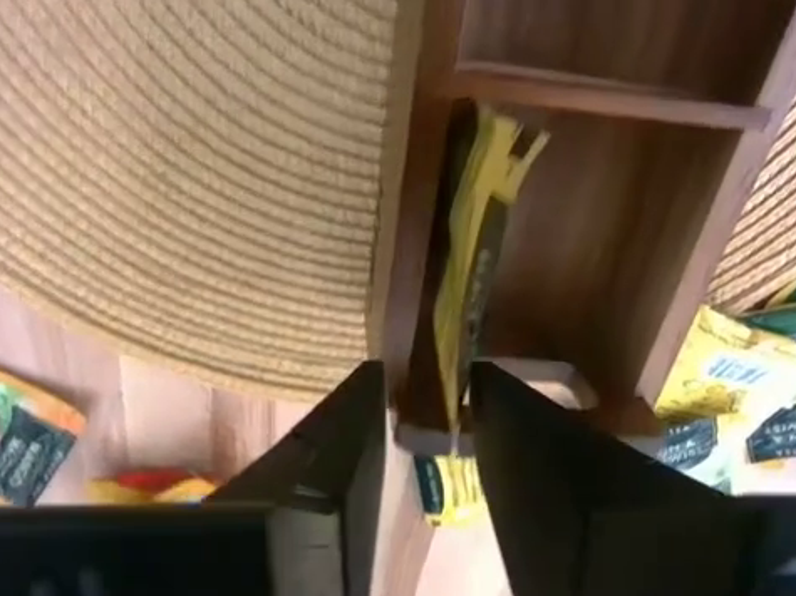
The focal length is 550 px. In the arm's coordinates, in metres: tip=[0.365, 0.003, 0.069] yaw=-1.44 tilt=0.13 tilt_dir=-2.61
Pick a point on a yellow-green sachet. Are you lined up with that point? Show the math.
Yellow-green sachet: at (468, 268)
Where the gripper would land: (428, 343)
Offset right in the picture ≈ 0.006 m
Offset up in the picture ≈ 0.022 m
Picture right, in the arm's axes = (cos(yaw), sin(yaw)) = (cos(-1.44), sin(-1.44)) = (0.130, -0.991)
Picture up, in the arm's axes = (-sin(yaw), cos(yaw)) = (0.991, 0.130)
Move = offset right × picture right + offset up × picture up = 0.006 × (0.130, -0.991) + 0.022 × (0.991, 0.130) = (0.023, -0.003) m
New position = tip + move = (0.365, 0.003) + (0.023, -0.003) = (0.388, 0.000) m
Distance to move = √(0.023² + (-0.003)²) = 0.023 m
Lined up (within 0.02 m)? 0.023 ≥ 0.02, so no
